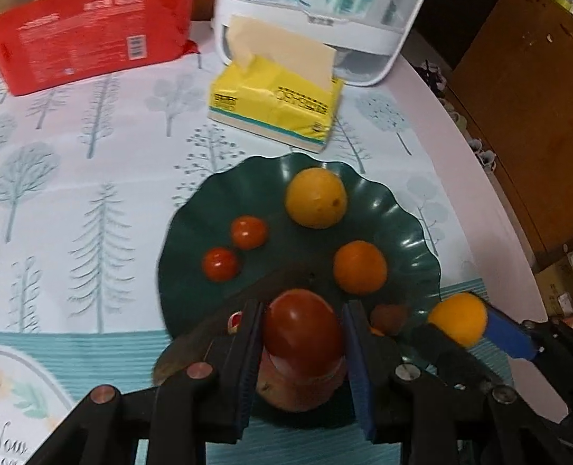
the tomato at pixel x=303, y=332 depth value:
0.102m
the green plate at pixel x=195, y=241 depth value:
0.259m
the spot at pixel x=534, y=342 depth value:
0.131m
the spot at pixel x=535, y=329 depth value:
0.138m
the spot at pixel x=47, y=288 depth value:
0.224m
the spot at pixel x=57, y=352 depth value:
0.202m
